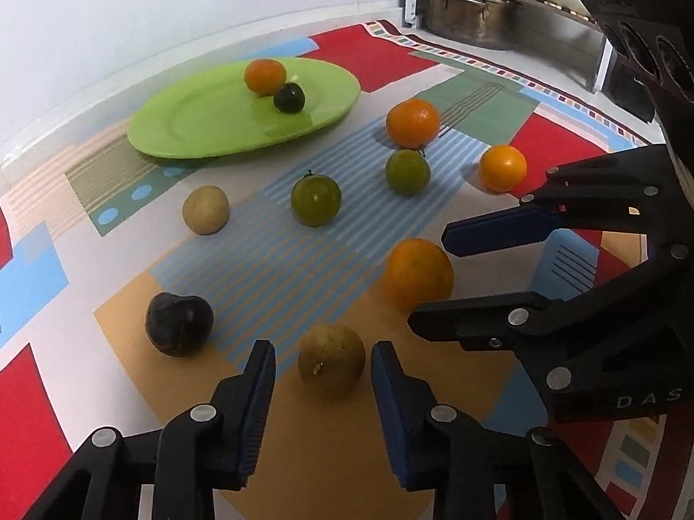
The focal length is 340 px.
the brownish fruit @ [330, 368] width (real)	2.5 cm
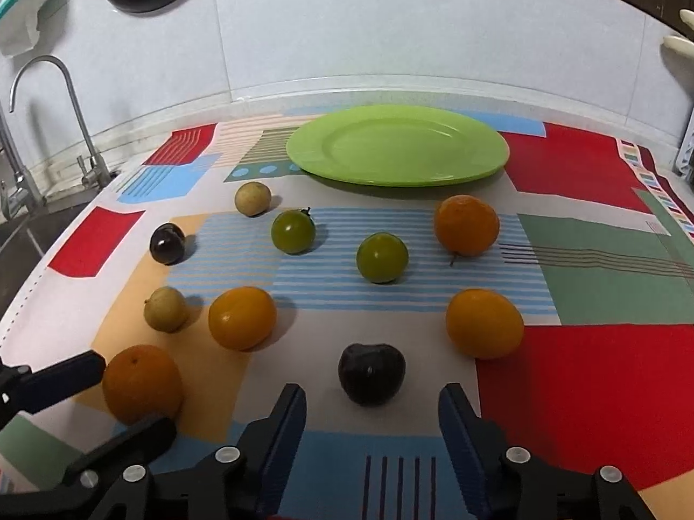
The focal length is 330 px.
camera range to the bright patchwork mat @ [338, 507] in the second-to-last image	10.1 cm
